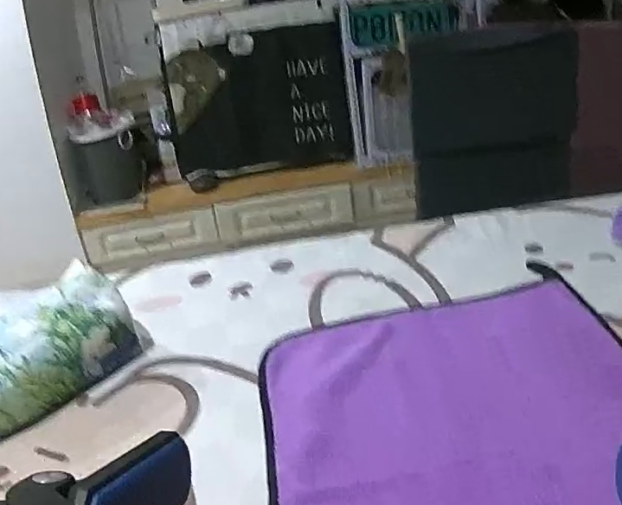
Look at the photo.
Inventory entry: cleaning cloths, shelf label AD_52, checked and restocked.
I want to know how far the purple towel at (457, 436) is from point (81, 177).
2109 mm
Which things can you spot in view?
I can spot a purple cloth, a pack with a green plant print, a cartoon-patterned cover, a cabinet with drawers, a black panel with white lettering, a dark bin and part of the gripper.
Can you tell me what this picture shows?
It shows a purple cloth with dark edging lying on a white surface printed with cartoon faces, with a floral-printed pack to the left and a cabinet with drawers in the background.
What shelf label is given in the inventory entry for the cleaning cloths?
The shelf label is AD_52.
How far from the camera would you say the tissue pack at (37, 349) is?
496 mm
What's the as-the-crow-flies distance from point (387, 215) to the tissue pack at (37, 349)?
1890 mm
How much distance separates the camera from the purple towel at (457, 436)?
426 mm
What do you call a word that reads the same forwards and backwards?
It is called a palindrome.
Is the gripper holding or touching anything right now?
No, the gripper doesn't appear to be holding anything.
